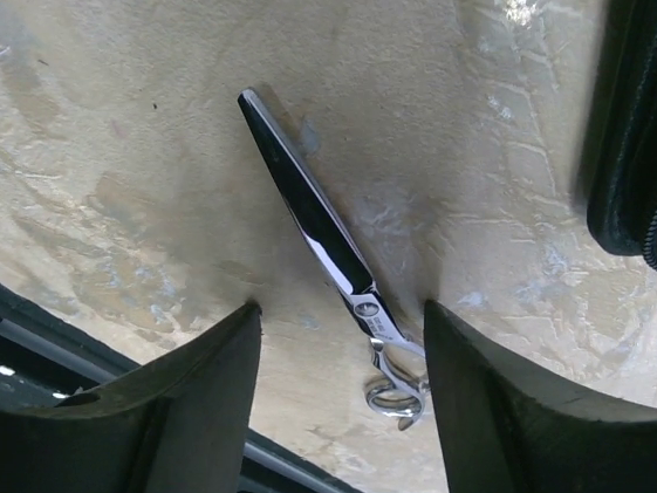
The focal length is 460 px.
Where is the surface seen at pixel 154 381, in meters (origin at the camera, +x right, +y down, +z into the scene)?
(-0.031, 0.024, 0.083)

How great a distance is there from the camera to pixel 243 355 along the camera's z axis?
12.0 centimetres

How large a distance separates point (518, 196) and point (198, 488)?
9.6cm

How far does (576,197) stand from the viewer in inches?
4.44

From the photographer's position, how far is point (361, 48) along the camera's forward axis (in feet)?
0.29

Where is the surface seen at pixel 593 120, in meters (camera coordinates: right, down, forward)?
(0.057, -0.027, 0.097)

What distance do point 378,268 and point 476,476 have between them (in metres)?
0.06

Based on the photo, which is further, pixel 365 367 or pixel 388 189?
pixel 365 367

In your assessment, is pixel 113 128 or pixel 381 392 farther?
pixel 381 392

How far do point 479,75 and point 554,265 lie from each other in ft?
0.22

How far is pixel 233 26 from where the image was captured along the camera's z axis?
8.6 cm

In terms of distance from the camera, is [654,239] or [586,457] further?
[654,239]

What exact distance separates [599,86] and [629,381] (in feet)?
0.46

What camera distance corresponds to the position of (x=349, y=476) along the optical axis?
0.27 meters

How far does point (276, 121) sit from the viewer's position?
3.94 inches

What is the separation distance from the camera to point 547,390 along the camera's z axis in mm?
75

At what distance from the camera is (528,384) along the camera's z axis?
0.256ft

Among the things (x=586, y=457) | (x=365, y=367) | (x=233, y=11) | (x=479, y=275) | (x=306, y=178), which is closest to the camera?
(x=586, y=457)

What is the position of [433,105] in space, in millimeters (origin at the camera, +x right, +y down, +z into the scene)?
(22, -30, 96)

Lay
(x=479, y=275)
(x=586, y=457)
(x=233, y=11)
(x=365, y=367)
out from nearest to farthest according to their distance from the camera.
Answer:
(x=586, y=457), (x=233, y=11), (x=479, y=275), (x=365, y=367)

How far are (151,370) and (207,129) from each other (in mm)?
52

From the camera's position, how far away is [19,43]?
0.293 ft

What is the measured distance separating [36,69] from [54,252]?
0.06 metres
